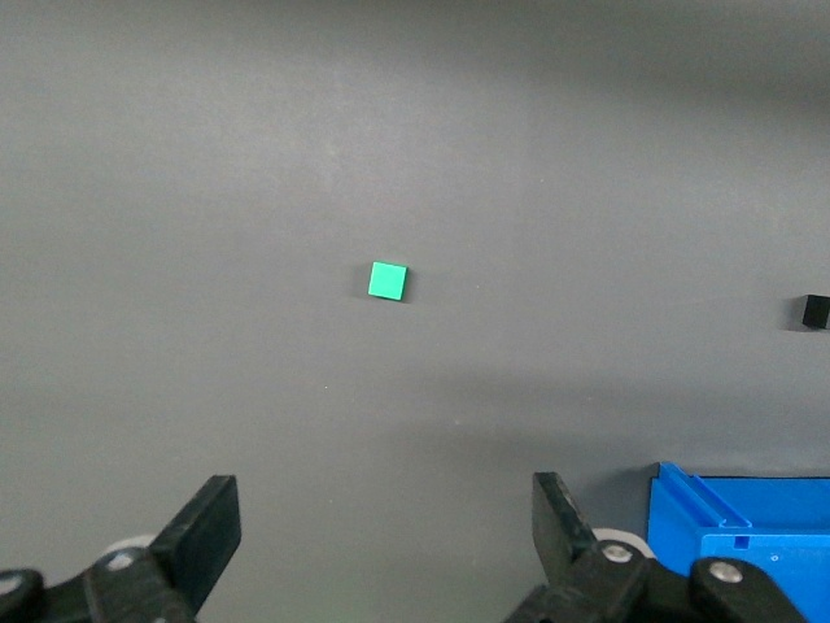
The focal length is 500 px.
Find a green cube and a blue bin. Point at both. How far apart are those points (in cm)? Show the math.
Green cube: at (388, 280), depth ≈ 54.8 cm
Blue bin: at (726, 519), depth ≈ 46.5 cm
Gap across the image ≈ 39.3 cm
Depth gap = 54.8 - 46.5 = 8.3 cm
Straight-line distance = √(gap across the image² + depth gap²) = √(39.3² + 8.3²) = 40.2 cm
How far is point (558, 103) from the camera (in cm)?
54.3
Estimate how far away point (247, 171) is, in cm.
55.9
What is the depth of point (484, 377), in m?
0.585
